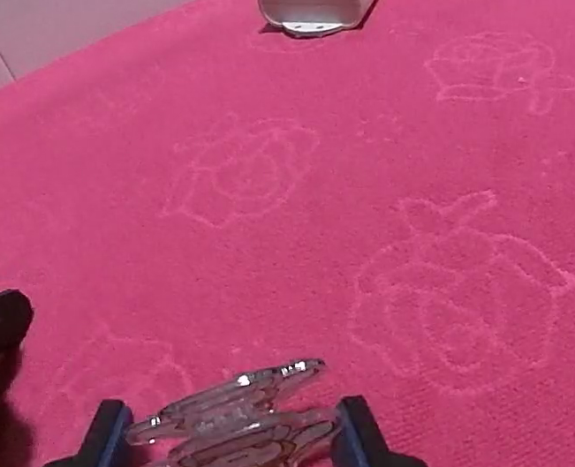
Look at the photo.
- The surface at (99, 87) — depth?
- about 0.295 metres
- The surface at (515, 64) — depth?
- about 0.208 metres
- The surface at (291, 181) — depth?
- about 0.192 metres
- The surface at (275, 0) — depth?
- about 0.266 metres
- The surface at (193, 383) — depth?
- about 0.143 metres
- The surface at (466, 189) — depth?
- about 0.168 metres
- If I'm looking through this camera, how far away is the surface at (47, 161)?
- about 0.252 metres
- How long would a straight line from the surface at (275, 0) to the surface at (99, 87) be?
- about 0.113 metres
